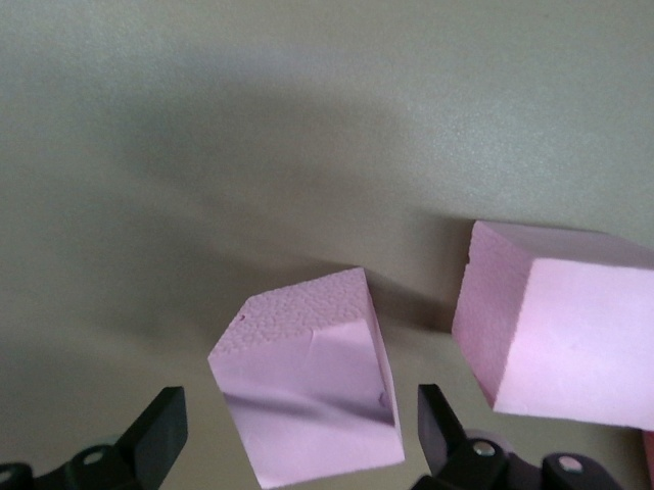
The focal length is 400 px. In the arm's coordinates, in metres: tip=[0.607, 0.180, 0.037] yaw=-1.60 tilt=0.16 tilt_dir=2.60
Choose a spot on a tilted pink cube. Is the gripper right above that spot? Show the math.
Tilted pink cube: at (307, 393)
Going straight down, the gripper lands at: (303, 390)
Error right in the image ~ 0.005 m
Error up in the image ~ 0.015 m
Image right, in the arm's axes = (cos(yaw), sin(yaw)) = (cos(-1.60), sin(-1.60)) = (-0.029, -1.000)
Image up, in the arm's axes = (-sin(yaw), cos(yaw)) = (1.000, -0.029)
Move = error right * image right + error up * image up = 0.005 * (-0.029, -1.000) + 0.015 * (1.000, -0.029) = (0.015, -0.005) m
Goal = tip + move = (0.607, 0.180) + (0.015, -0.005) = (0.622, 0.175) m
Length of the move = sqrt(0.015**2 + (-0.005)**2) = 0.016 m
Lined up (within 0.02 m)? 0.016 < 0.02, so yes
